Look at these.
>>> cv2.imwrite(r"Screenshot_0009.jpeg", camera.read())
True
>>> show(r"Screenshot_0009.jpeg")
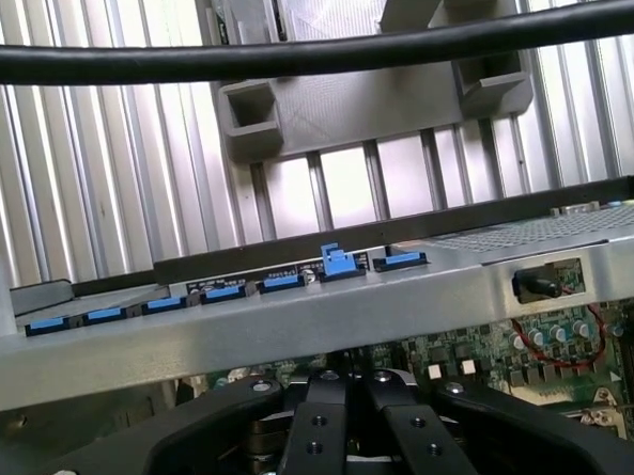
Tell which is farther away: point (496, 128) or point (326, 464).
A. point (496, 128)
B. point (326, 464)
A.
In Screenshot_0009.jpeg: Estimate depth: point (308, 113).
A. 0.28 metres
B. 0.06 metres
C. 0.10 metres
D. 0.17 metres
A.
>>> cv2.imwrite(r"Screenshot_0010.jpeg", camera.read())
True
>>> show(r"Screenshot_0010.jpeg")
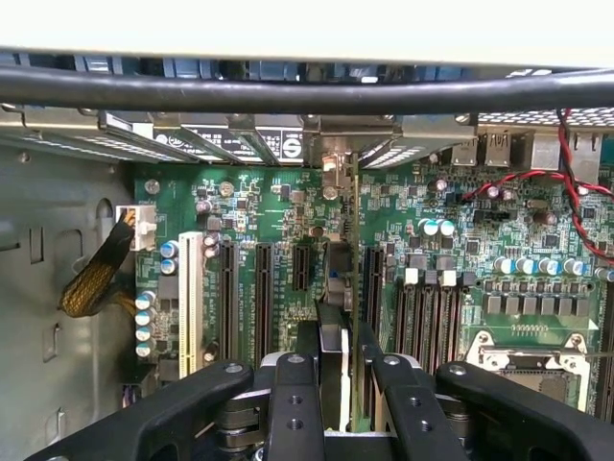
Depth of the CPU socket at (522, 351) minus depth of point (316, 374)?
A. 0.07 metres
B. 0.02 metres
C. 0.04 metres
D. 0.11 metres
D.
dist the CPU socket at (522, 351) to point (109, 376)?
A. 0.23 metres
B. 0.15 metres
A.
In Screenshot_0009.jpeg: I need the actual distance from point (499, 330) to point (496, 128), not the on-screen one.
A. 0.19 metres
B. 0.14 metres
B.
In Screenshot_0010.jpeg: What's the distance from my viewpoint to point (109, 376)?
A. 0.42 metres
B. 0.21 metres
B.
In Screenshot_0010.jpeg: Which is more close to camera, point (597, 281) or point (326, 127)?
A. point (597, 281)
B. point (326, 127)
B.
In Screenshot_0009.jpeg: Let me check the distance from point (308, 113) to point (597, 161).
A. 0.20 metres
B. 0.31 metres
A.
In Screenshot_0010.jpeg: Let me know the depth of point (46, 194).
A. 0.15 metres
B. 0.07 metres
A.
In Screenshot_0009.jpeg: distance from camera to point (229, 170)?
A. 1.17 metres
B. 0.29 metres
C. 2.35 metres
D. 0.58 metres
B.
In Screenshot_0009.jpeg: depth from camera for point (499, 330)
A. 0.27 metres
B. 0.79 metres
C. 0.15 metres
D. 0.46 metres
A.
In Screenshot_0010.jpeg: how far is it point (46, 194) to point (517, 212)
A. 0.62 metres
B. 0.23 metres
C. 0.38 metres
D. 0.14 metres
B.
